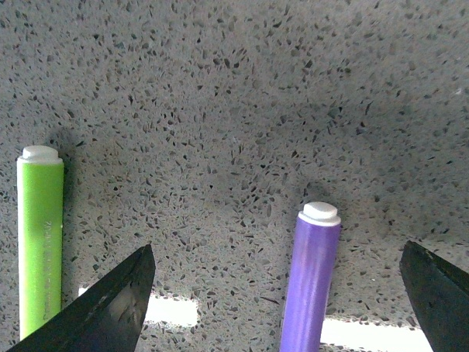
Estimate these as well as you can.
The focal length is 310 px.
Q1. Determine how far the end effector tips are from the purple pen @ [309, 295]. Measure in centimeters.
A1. I'd put it at 2.5 cm.

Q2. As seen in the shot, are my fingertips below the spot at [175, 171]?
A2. Yes.

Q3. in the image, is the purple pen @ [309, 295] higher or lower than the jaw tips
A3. The purple pen @ [309, 295] is lower in the image.

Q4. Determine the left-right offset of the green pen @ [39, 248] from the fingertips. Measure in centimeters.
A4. It comes to 9.4 cm to the left.

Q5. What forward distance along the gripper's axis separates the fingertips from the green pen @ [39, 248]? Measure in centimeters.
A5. 2.1 cm more.

